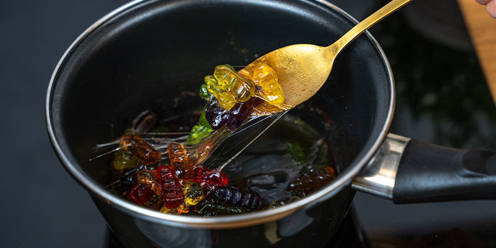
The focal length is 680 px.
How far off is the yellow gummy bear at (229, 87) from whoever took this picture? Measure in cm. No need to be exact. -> Approximately 24 cm.
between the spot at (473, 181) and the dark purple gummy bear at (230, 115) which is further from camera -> The dark purple gummy bear at (230, 115).
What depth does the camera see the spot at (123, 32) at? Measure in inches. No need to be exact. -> The spot at (123, 32) sits about 10 in away.
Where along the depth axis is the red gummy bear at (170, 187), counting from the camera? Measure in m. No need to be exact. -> I'd estimate 0.24 m.
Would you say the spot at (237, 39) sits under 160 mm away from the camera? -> No
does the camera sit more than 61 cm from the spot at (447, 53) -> No
